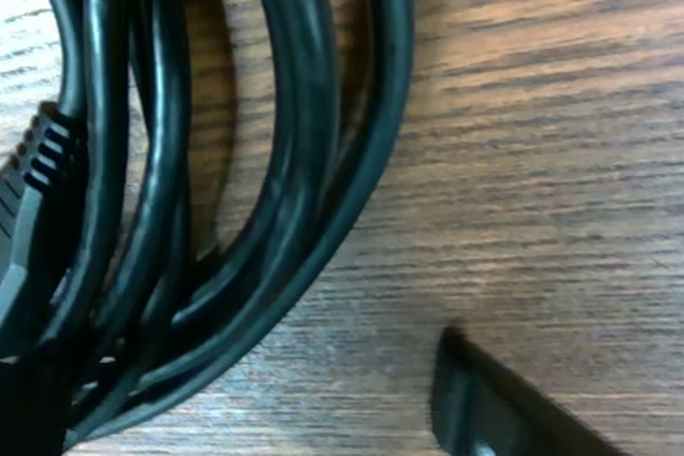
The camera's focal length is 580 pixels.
Input: What left-right shift would put the TCP in line with the plug seen at (13, 237)? Measure in centimeters. Positive means right.
Output: -3.7
Input: Report the plug seen at (13, 237)'s offset above or below the gripper's aim line in the tool frame. Measure in centimeters. Use signs: + is down.
Output: -2.4
Input: If I'm looking through this camera, how far away is the plug seen at (13, 237)? Measure in centimeters.
Output: 8.6
